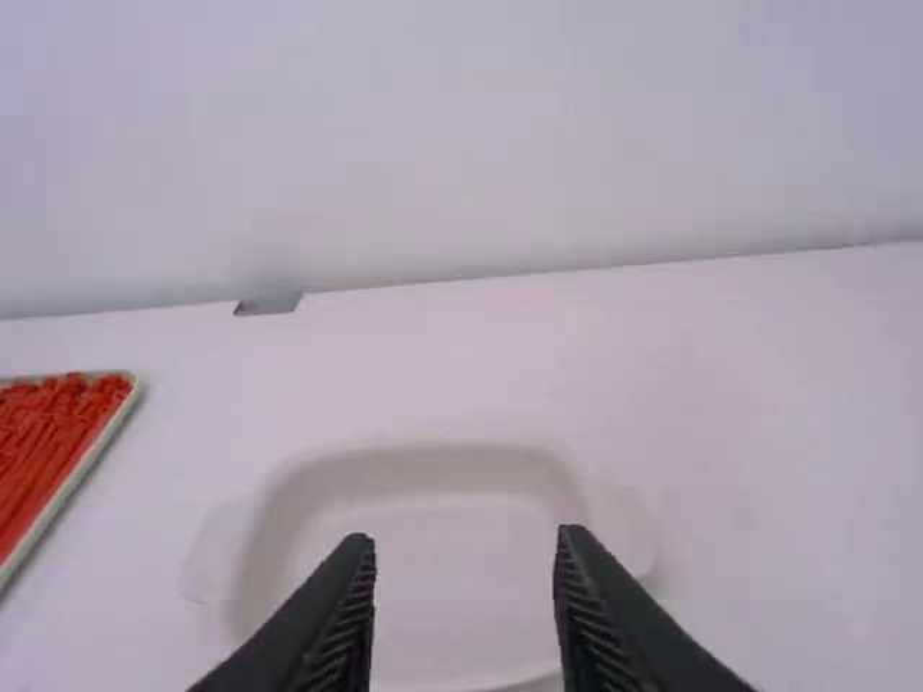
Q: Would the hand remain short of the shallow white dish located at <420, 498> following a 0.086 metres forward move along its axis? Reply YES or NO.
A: YES
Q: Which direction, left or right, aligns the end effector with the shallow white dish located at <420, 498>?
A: left
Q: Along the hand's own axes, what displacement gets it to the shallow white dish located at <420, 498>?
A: 0.029 metres left, 0.166 metres down, 0.211 metres forward
